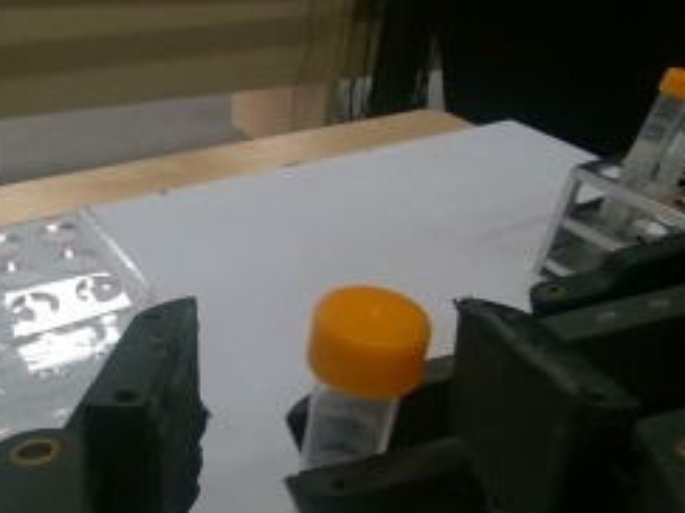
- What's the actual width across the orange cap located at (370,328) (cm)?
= 2.0
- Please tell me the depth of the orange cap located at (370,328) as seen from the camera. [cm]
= 10.8
